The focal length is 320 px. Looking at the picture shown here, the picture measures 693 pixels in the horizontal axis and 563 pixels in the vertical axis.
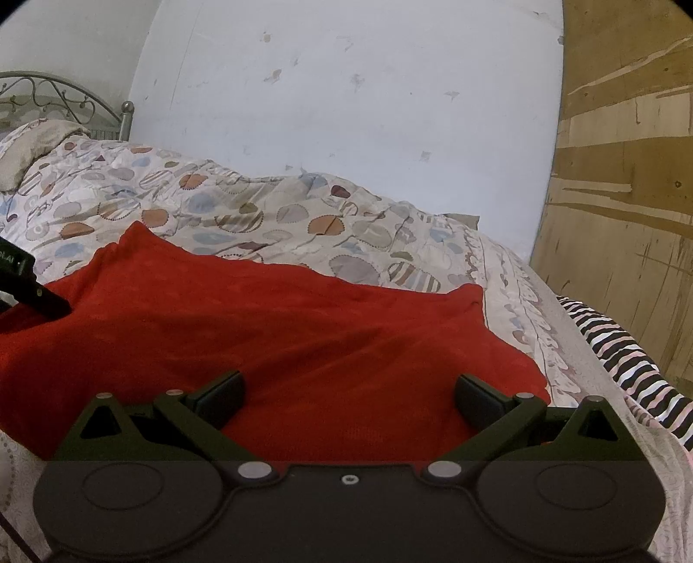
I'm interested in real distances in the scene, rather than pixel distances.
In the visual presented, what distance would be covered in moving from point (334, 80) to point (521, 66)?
928mm

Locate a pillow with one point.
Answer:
(30, 147)

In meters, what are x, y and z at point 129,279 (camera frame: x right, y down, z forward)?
(-0.167, -0.014, 0.205)

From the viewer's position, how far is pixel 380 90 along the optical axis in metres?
1.255

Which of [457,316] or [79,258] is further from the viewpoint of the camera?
[79,258]

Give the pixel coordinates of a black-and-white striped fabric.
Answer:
(627, 346)

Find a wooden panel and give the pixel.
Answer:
[627, 173]

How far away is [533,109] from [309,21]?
1177mm

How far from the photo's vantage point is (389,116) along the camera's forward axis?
1.291 m

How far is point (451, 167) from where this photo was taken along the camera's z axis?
1.328 m

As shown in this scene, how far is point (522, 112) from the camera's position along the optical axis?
3.890 ft

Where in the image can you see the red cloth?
(282, 328)

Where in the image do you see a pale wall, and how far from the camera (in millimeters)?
(346, 108), 1301 millimeters

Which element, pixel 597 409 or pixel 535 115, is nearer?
pixel 597 409

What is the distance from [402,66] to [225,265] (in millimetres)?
1437

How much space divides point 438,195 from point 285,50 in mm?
1050

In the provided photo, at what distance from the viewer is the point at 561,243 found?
1.111 metres

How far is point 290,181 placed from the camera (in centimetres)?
61.9

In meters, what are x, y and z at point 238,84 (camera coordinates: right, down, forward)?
(-0.561, -1.076, 1.302)

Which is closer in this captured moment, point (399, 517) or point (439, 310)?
point (399, 517)

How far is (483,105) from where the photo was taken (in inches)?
47.68

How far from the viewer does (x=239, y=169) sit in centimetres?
144.7
